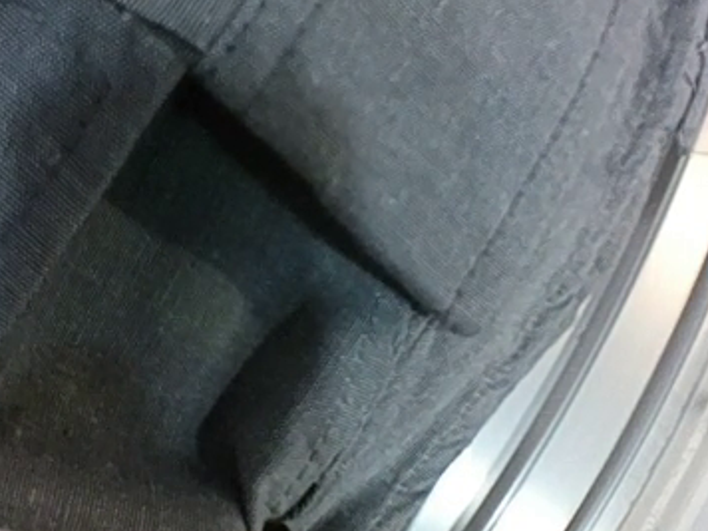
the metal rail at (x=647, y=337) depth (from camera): 0.133 m
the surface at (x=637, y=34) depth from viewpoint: 0.112 m
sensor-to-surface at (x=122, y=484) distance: 0.083 m
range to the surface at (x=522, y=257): 0.104 m
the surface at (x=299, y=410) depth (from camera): 0.091 m
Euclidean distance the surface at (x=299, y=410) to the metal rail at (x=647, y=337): 0.081 m
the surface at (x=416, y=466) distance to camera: 0.107 m
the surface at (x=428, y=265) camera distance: 0.096 m
